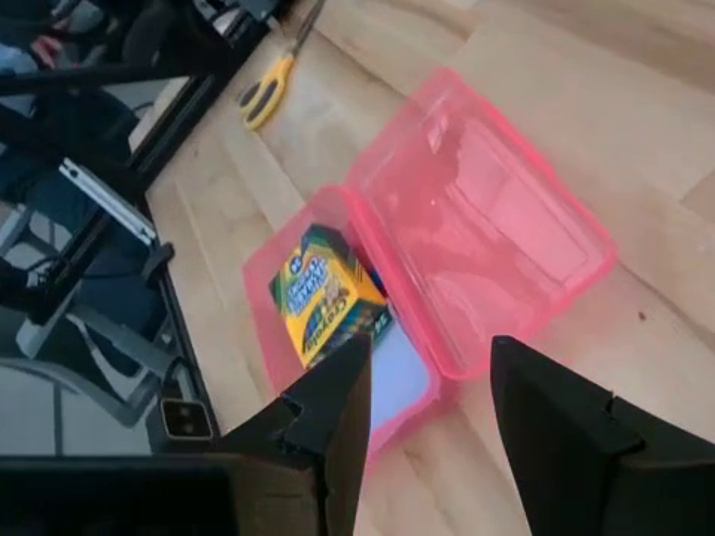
[request] camera to the spot at pixel (14,304) distance pls
A. 76.3cm B. 109.4cm C. 156.7cm
[reply] A.
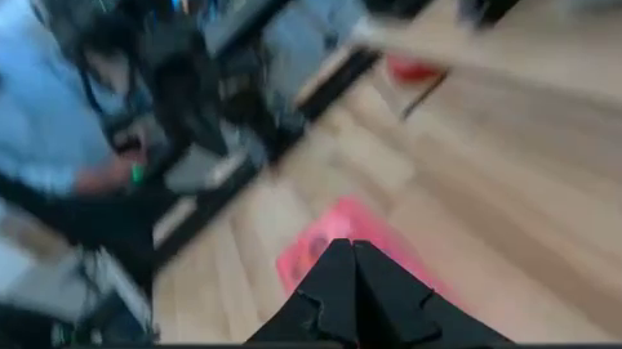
[request] camera to the spot at pixel (592,196) distance pls
A. 56.9cm B. 34.2cm
[reply] B.
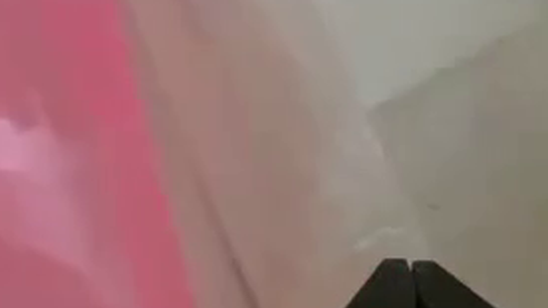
[request] camera to the spot at pixel (76,90) distance pls
A. 19.1cm B. 13.6cm
[reply] A.
